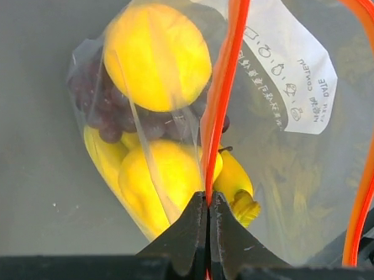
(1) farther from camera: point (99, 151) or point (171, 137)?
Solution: That would be point (99, 151).
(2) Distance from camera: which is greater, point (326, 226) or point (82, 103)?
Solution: That's point (326, 226).
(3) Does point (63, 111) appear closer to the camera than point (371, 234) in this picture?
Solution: yes
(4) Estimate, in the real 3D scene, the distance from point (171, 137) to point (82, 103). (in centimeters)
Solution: Close to 12.4 cm.
